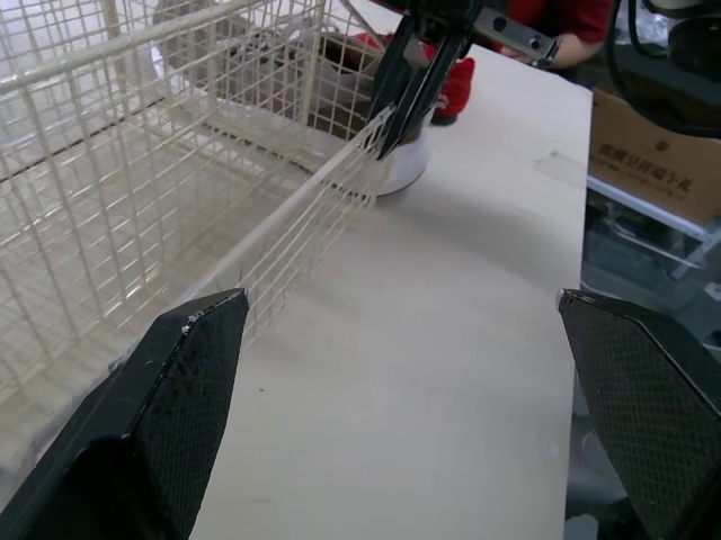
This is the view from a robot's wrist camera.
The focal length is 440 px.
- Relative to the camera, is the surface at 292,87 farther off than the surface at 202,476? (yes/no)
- Yes
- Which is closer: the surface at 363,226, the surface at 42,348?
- The surface at 42,348
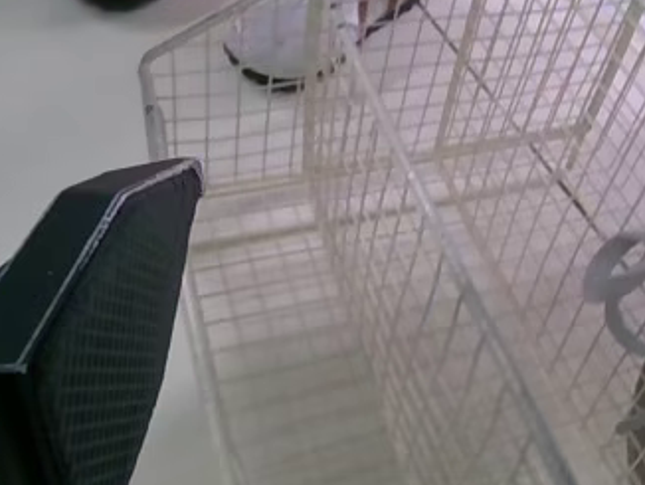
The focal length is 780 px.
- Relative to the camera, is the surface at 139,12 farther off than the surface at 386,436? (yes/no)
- Yes
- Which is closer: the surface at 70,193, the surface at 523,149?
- The surface at 70,193
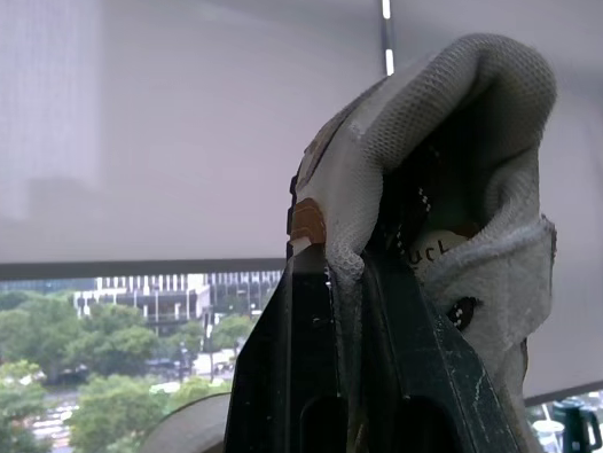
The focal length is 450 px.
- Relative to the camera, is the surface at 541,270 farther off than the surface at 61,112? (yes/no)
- No
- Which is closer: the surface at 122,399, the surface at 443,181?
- The surface at 443,181
